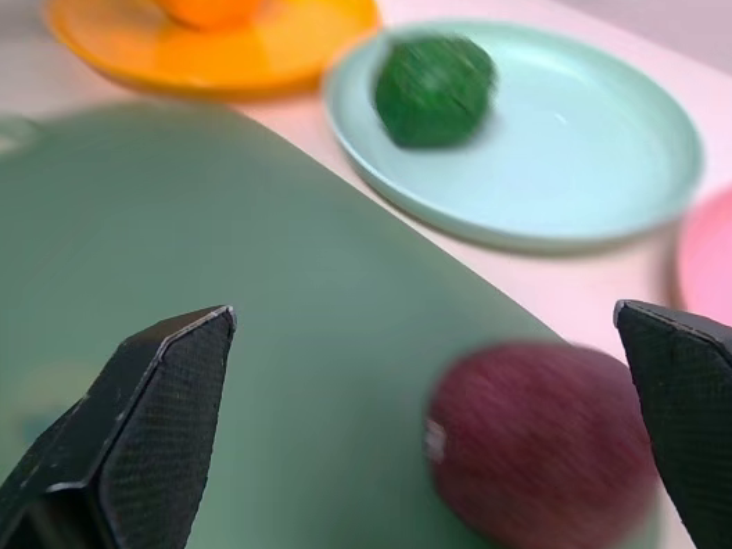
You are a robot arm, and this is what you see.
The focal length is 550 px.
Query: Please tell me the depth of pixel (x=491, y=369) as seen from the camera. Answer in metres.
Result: 0.145 m.
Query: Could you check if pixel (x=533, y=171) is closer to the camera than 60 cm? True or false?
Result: True.
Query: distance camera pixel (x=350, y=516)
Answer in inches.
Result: 6.2 in.
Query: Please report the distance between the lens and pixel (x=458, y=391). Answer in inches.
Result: 5.8 in.
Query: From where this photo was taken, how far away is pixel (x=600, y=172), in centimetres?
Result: 27.6 cm.
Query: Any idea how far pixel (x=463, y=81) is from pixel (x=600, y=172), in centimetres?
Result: 8.3 cm.
